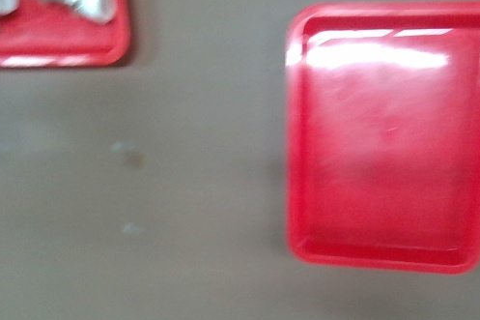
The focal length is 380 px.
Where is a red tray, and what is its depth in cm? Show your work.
Location: (400, 88)
Edges: (405, 3), (405, 269)
Apparent size = 269 − 3 = 266 px
Physical size ≈ 32.8 cm
Distance = focal length × physical size ÷ apparent size = 380 × 32.8 ÷ 266 = 46.9 cm
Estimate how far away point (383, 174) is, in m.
0.51
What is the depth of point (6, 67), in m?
0.55
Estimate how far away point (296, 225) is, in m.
0.52
